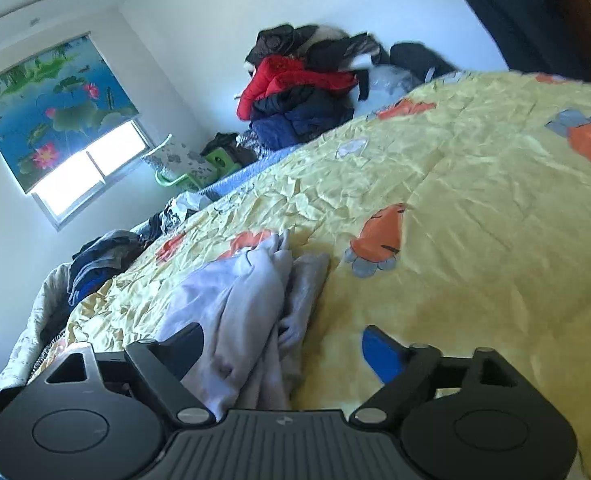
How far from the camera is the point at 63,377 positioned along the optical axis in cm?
5.9

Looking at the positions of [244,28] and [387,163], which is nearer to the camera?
[387,163]

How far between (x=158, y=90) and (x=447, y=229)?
3.018m

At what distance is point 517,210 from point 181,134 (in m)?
2.876

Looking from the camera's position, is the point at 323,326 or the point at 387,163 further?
the point at 387,163

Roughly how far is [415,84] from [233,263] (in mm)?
1499

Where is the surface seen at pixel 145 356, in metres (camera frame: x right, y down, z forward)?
(-0.045, 0.034, 0.077)

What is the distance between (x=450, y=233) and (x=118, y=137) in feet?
8.824

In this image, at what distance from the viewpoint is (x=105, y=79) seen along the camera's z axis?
203.4 centimetres

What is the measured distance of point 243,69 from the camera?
2.151 metres

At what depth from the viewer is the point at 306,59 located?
1445 millimetres

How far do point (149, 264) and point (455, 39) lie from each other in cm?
197.8

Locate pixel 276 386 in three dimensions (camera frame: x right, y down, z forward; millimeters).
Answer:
(-11, 89, 168)

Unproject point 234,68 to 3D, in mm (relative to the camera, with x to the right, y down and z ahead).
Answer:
(-481, -1421, 2169)

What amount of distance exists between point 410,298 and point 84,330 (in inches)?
25.17

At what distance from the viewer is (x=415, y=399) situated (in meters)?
0.064

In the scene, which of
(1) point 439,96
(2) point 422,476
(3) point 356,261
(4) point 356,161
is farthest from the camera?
(1) point 439,96

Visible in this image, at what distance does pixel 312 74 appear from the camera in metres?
1.402

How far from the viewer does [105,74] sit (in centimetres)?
202.8

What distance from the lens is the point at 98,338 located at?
44.1 centimetres

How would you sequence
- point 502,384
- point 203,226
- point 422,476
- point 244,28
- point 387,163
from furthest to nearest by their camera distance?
1. point 244,28
2. point 203,226
3. point 387,163
4. point 502,384
5. point 422,476

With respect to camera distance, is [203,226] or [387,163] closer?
[387,163]

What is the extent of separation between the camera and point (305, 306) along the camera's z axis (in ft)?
0.718
